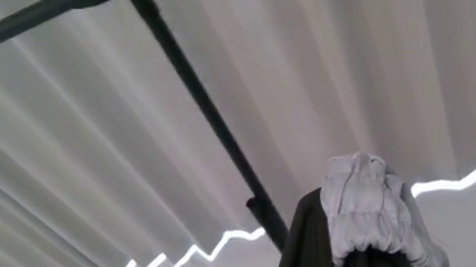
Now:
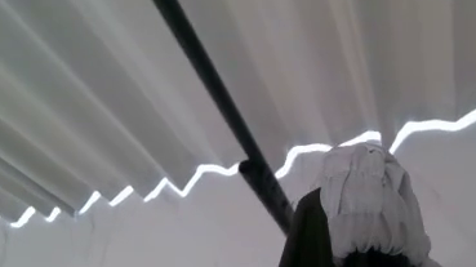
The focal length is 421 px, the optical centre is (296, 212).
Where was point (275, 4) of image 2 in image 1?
[285, 86]
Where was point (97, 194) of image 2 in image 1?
[133, 262]
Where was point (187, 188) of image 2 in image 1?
[214, 253]
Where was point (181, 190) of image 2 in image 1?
[208, 255]
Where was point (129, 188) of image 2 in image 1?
[162, 256]
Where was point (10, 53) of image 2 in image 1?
[69, 138]
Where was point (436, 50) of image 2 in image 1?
[431, 117]
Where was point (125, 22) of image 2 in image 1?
[162, 108]
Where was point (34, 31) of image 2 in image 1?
[88, 119]
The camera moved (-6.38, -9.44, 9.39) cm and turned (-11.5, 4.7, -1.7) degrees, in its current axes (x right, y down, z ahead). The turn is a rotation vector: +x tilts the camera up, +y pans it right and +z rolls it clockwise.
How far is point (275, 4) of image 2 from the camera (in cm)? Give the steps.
Same point in image 1: (285, 86)
Lens distortion: small
Corrected for the turn = (285, 86) rotated by (11.5, -4.7, 1.7) degrees = (253, -15)
Parallax in x = 253 - 275 = -22 px
Pixels from centre = 253 - 296 = -43 px
Depth = (focal length * move right - pixels from centre * move ahead) / parallax = (421 * (-6.38) - (-43) * 9.39) / (-22) = (-2685.98 - (-403.77)) / (-22) = -2282.21 / (-22) = 103.7 cm
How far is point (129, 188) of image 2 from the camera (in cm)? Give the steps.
Same point in image 1: (162, 256)
Lens distortion: small
Corrected for the turn = (162, 256) rotated by (11.5, -4.7, 1.7) degrees = (123, 167)
Parallax in y = 167 - 188 = -21 px
Pixels from centre = 167 - 212 = -45 px
Depth = (focal length * move down - pixels from centre * move ahead) / parallax = (421 * (-9.44) - (-45) * 9.39) / (-21) = (-3974.24 - (-422.55)) / (-21) = -3551.69 / (-21) = 169.1 cm
